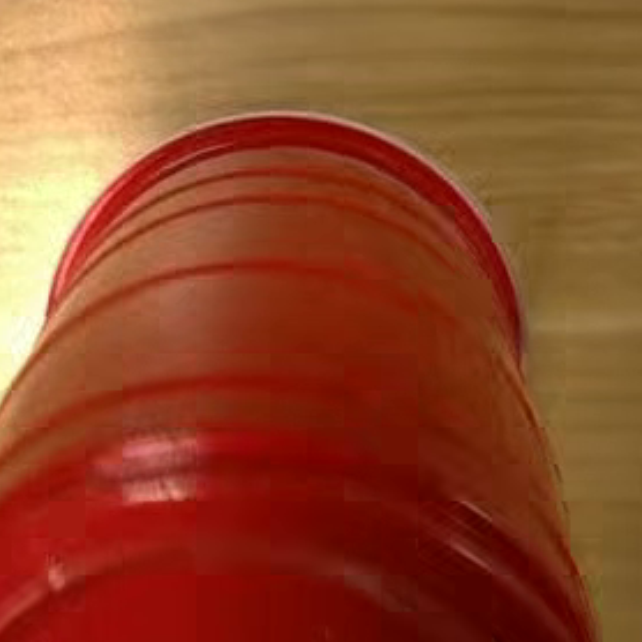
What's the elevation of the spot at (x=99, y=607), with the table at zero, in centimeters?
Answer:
11.1
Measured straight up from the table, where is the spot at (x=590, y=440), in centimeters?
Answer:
0.0
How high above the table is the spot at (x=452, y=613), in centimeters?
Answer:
11.1
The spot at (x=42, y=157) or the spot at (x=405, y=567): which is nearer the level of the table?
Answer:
spot at (x=42, y=157)
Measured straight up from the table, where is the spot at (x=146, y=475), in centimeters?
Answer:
10.8
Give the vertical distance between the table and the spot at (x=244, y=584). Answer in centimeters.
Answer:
11.1
